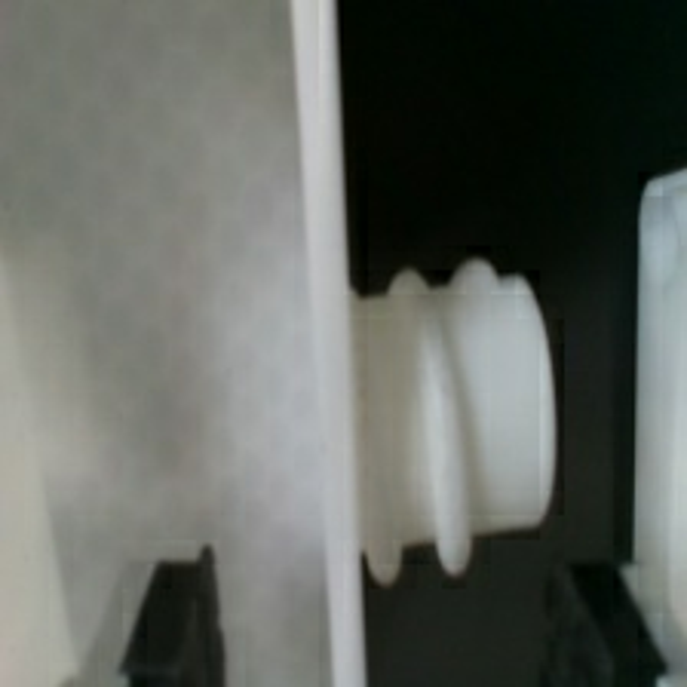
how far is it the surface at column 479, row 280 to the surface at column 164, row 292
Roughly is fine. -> 0.06 m.
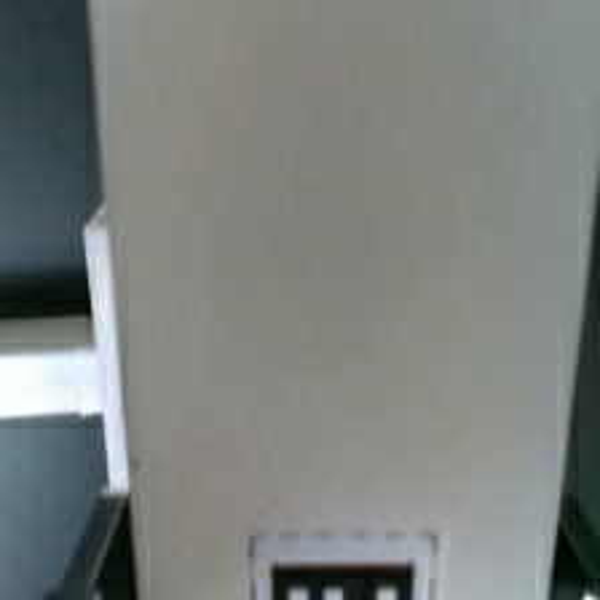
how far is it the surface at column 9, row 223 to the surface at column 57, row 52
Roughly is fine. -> 0.06 m.
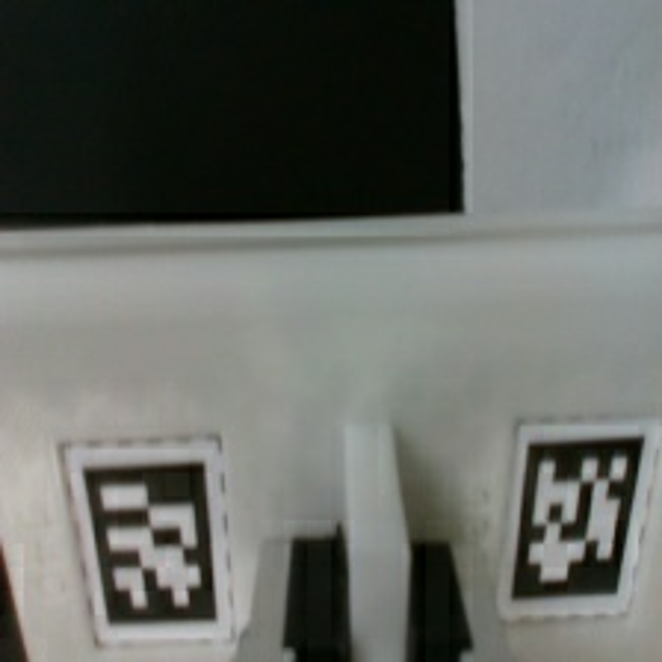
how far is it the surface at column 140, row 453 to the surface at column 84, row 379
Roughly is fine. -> 0.01 m.
